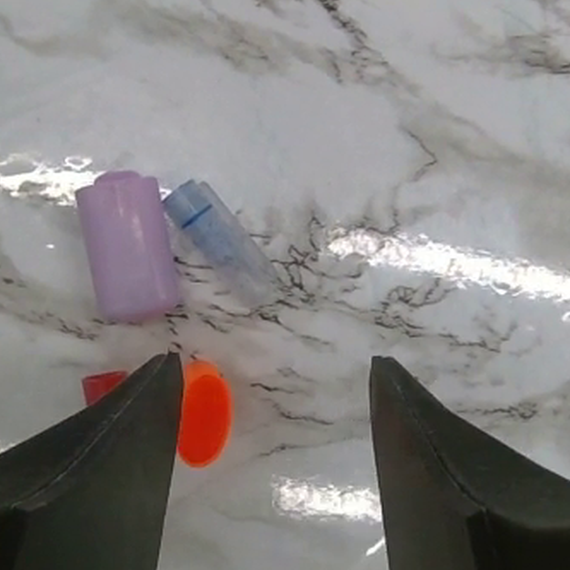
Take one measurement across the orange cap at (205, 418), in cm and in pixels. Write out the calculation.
True size ≈ 2.9 cm
Opposite edges: (202, 466), (210, 364)
Size in the image = sqrt((210 - 202)^2 + (466 - 364)^2) = 102 px
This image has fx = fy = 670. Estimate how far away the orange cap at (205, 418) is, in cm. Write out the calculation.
Distance = focal length * true size / size in the image = 670 * 2.9 / 102 = 19.0 cm
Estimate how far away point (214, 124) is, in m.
0.213
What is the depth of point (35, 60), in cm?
20.1
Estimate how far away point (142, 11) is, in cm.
20.8
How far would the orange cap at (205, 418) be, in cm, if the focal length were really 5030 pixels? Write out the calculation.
Distance = focal length * true size / size in the image = 5030 * 2.9 / 102 = 143.0 cm
